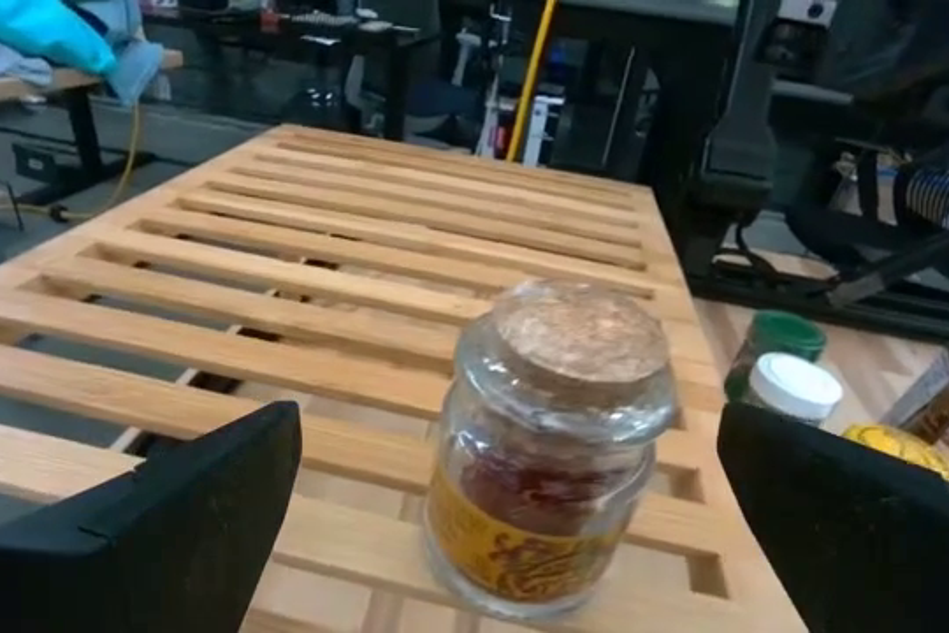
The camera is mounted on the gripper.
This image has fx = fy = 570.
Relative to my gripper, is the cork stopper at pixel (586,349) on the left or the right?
For the cork stopper at pixel (586,349), it's right.
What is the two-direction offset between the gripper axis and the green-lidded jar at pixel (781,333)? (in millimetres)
Go 200 millimetres right and 73 millimetres down.
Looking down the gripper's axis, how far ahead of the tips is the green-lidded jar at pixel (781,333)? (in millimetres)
Roughly 238 millimetres ahead of the tips.
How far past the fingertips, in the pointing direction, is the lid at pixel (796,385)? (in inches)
7.3 inches.
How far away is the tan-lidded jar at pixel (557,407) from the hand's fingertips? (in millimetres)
It measures 17 millimetres.
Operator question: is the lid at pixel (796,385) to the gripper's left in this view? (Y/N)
N.
